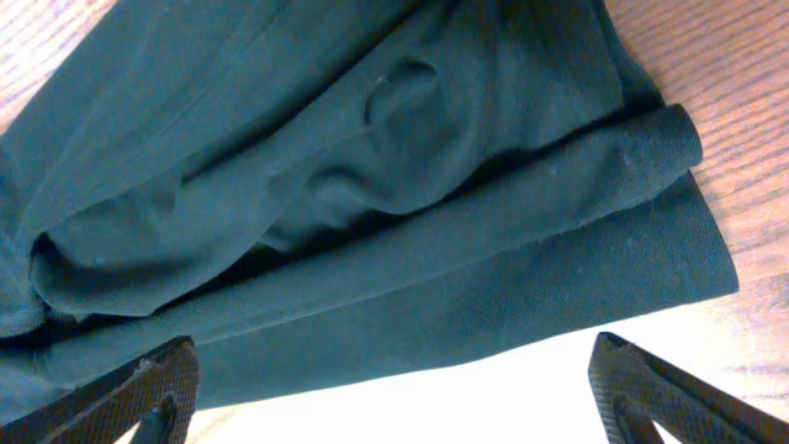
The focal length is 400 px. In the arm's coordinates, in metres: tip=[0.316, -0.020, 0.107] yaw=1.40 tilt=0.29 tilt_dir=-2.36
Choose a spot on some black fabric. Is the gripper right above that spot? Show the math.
Black fabric: pixel (363, 189)
Going straight down, the gripper lands at: (443, 237)
Offset right in the image ≈ -0.043 m
Offset up in the image ≈ 0.020 m
Image right, in the arm's axes = (cos(yaw), sin(yaw)) = (cos(1.40), sin(1.40)) = (0.170, 0.985)
Image up, in the arm's axes = (-sin(yaw), cos(yaw)) = (-0.985, 0.170)
Move = offset right * image right + offset up * image up = -0.043 * (0.170, 0.985) + 0.020 * (-0.985, 0.170) = (-0.027, -0.039) m
New position = tip + move = (0.316, -0.020) + (-0.027, -0.039) = (0.289, -0.059) m
Distance to move = sqrt((-0.027)^2 + (-0.039)^2) = 0.047 m
Lined up (within 0.02 m)? 0.047 >= 0.02, so no
